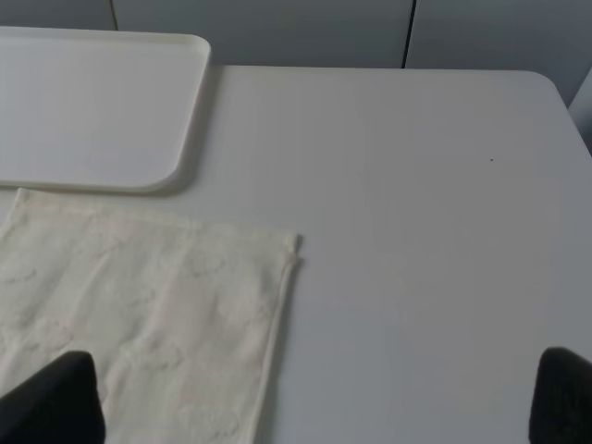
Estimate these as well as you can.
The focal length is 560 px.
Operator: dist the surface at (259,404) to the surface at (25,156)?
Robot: 320 mm
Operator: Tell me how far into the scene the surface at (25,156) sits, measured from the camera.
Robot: 515 mm
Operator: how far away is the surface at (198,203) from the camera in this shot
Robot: 486 mm
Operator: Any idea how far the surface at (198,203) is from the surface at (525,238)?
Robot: 279 mm
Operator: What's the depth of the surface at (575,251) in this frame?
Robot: 471 mm
